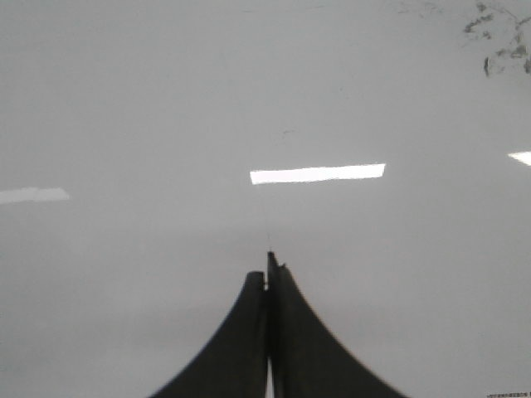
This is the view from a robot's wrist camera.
alignment move for the whiteboard at (124,99) (mm)? Number only. Use signs: + is right and down. [-117, -23]
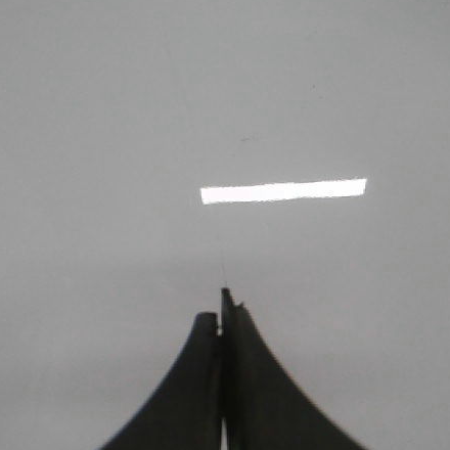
alignment move for the bare board at (97,100) (mm)? Number only. Count right and down as positive. [-82, -23]
